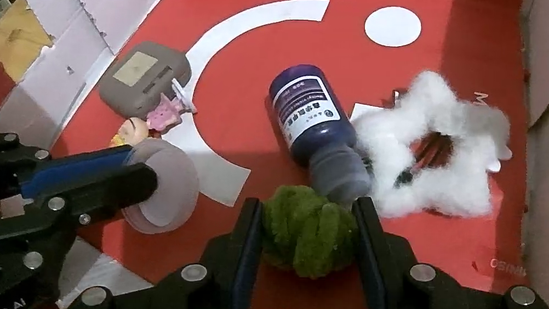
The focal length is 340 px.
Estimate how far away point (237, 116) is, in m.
0.167
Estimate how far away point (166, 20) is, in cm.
22.4
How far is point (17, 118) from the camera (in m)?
0.149
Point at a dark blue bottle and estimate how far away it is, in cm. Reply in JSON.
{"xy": [310, 117], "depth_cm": 12.8}
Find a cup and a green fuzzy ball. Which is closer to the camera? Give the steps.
Cup: at (173, 178), depth: about 13.8 cm
Green fuzzy ball: at (308, 239), depth: about 10.3 cm
Comparison: 10.3 < 13.8
Closer: green fuzzy ball
